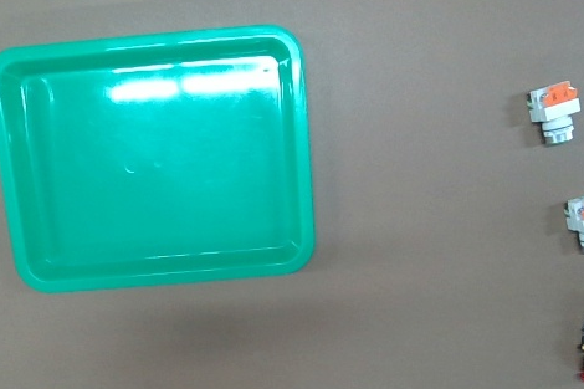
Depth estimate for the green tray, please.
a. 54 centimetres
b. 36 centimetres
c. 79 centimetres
a
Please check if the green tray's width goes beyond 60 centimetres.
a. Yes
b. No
b
